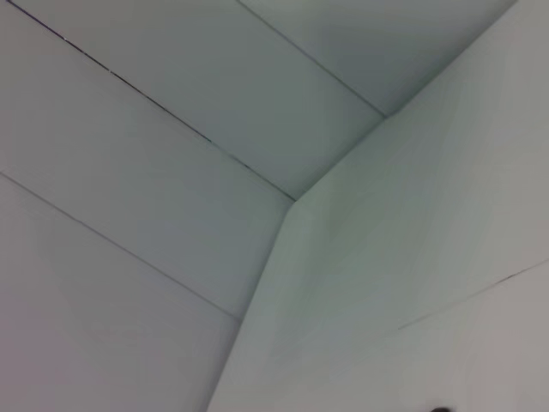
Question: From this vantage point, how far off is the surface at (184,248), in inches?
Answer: 45.1

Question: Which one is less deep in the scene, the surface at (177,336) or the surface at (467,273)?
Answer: surface at (467,273)

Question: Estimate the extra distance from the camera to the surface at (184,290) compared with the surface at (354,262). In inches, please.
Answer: 11.1

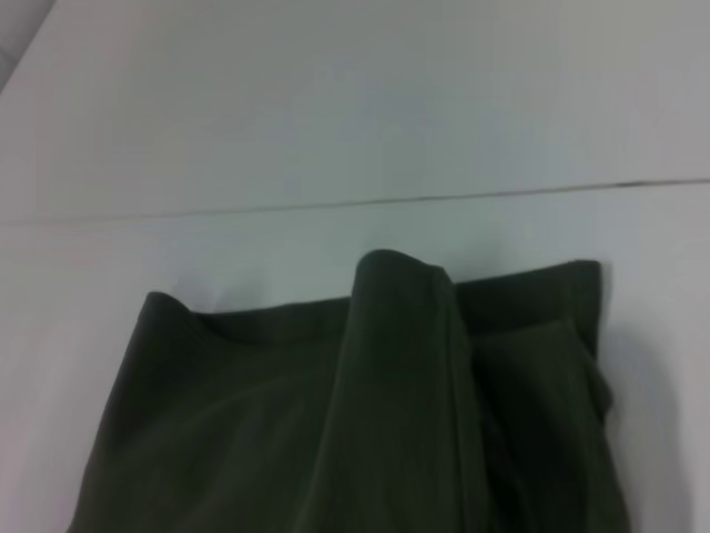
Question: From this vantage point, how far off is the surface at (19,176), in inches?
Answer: 25.3

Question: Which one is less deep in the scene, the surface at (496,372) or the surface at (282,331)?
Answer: surface at (496,372)

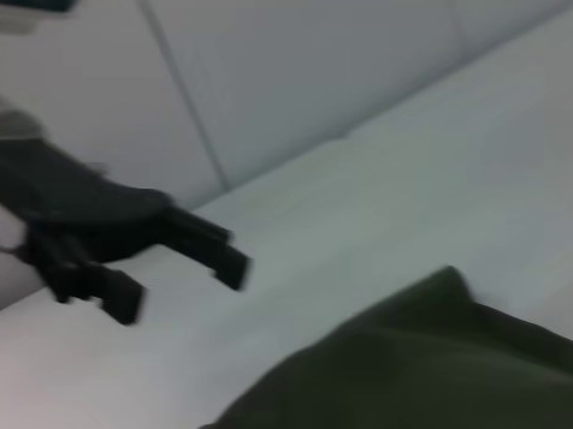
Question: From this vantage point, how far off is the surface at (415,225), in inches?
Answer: 25.0

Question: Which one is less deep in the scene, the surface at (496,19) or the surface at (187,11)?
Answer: surface at (187,11)

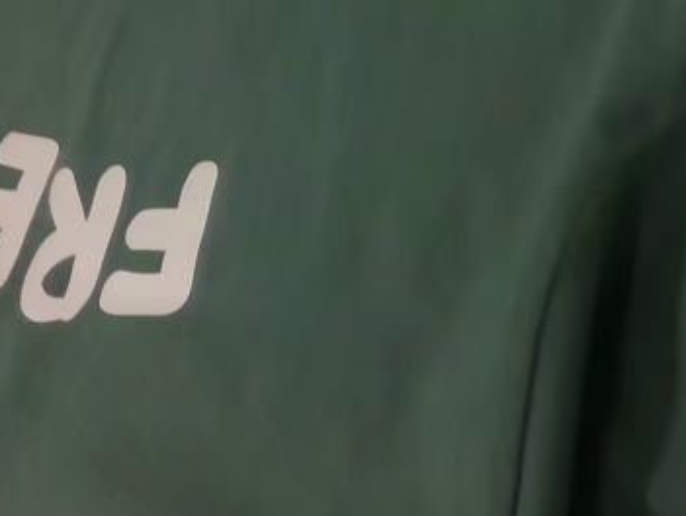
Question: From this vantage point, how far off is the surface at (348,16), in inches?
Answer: 13.1

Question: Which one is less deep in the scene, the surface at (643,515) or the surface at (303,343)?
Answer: surface at (643,515)

